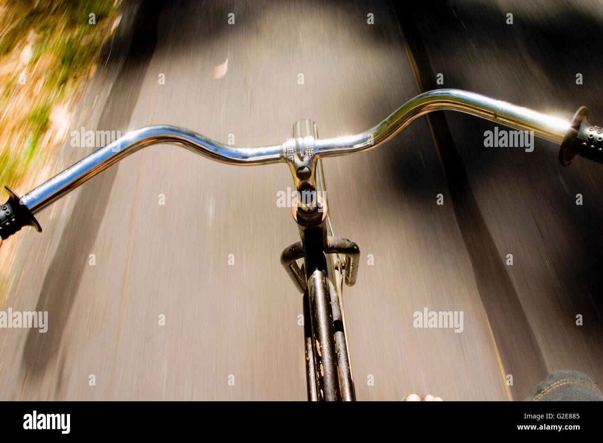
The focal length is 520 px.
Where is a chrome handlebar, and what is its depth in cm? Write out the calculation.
Pixel: (278, 152)
Edge pixels: (20, 199), (569, 123)
Size in the image = √((569 − 20)² + (199 − 123)²) = 554 px
True size ≈ 48.0 cm
Distance from the camera = focal length × true size ÷ size in the image = 520 × 48.0 ÷ 554 = 45.1 cm
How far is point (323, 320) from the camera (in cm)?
48.4
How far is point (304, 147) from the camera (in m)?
0.45
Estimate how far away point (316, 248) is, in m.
0.51
